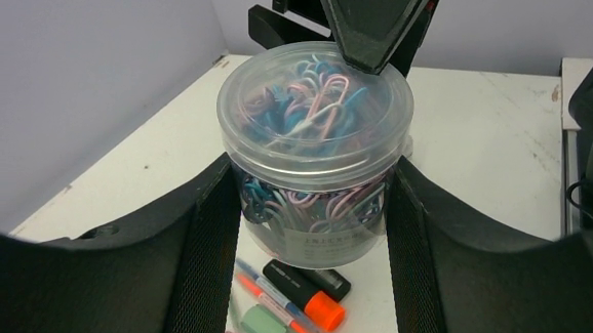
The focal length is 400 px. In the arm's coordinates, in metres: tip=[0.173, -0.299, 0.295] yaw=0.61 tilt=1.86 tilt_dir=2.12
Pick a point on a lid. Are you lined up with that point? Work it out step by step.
Lid: pixel (313, 101)
Where the gripper would land if lowered vertically: (312, 175)
Error right in the image ≈ 0.009 m
Error up in the image ≈ -0.016 m (measured in the arm's xy plane; from this camera angle, the point appears above the landing spot)
Image right, in the arm's axes = (cos(yaw), sin(yaw)) = (cos(0.61), sin(0.61)) = (0.820, 0.573)
Image up, in the arm's axes = (-sin(yaw), cos(yaw)) = (-0.573, 0.820)
Move = error right × image right + error up × image up = 0.009 × (0.820, 0.573) + (-0.016) × (-0.573, 0.820) = (0.017, -0.008) m
Goal = tip + move = (0.173, -0.299) + (0.017, -0.008) = (0.190, -0.307) m
Length of the move = √(0.017² + (-0.008)²) = 0.019 m
Lined up (within 0.02 m)? 0.019 < 0.02, so yes
